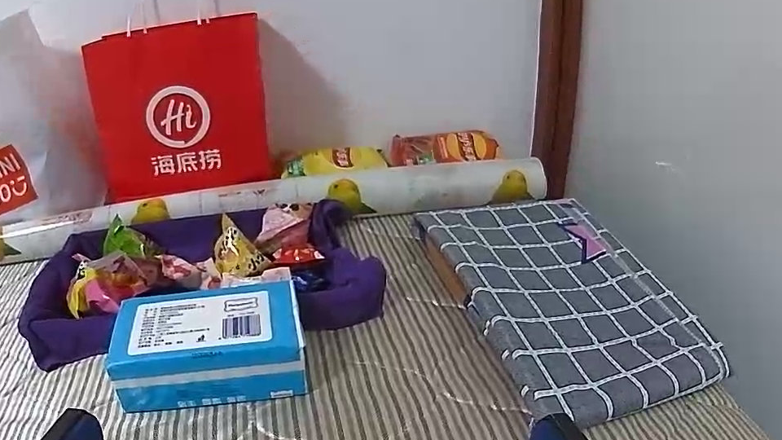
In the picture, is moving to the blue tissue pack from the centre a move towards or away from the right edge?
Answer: Away from
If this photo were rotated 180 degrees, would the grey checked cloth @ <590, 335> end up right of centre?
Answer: No
